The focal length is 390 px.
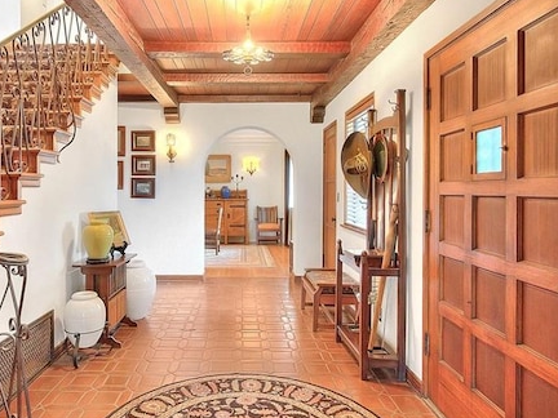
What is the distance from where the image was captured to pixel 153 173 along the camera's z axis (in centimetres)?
564

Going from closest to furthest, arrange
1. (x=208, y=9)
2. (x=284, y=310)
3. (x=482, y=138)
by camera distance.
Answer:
(x=482, y=138)
(x=208, y=9)
(x=284, y=310)

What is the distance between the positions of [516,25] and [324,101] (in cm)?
367

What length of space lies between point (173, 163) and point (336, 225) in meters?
2.54

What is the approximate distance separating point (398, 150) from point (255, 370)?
1.90m

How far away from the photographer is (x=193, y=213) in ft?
18.9

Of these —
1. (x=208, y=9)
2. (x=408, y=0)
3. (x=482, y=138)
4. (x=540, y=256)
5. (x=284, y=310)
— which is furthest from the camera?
(x=284, y=310)

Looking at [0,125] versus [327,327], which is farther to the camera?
[327,327]

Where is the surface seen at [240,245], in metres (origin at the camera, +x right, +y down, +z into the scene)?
(-1.01, 0.93, 9.79)

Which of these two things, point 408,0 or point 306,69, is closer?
point 408,0

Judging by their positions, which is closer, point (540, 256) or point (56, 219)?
point (540, 256)

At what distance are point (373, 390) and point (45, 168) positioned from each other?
9.30 ft

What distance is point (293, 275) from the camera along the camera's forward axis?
5.92 m

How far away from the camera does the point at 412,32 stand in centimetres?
284

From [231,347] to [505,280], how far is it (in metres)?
2.16

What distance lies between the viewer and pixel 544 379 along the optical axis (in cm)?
165

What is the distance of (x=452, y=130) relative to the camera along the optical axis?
7.54ft

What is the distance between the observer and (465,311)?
2.18m

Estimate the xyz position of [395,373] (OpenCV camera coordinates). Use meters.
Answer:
(0.83, 1.19, 2.93)

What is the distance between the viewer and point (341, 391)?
104 inches

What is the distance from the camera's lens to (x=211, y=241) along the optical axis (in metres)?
9.92

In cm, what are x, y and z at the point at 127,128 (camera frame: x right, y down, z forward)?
(-230, -122, 561)

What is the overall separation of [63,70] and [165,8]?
125 cm
